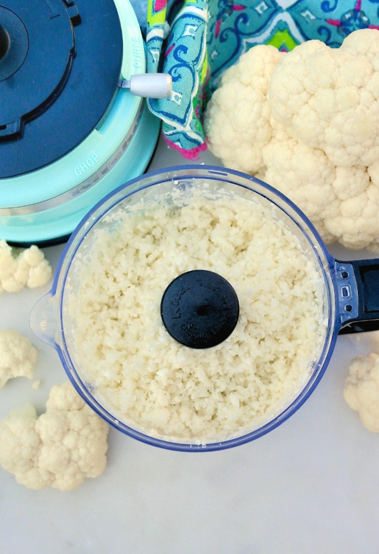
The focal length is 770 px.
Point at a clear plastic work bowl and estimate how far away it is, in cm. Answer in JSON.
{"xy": [154, 190], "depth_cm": 39.4}
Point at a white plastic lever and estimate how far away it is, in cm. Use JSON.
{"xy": [149, 84], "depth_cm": 34.8}
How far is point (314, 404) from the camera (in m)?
0.421
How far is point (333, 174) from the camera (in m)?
0.386
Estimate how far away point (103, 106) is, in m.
0.352
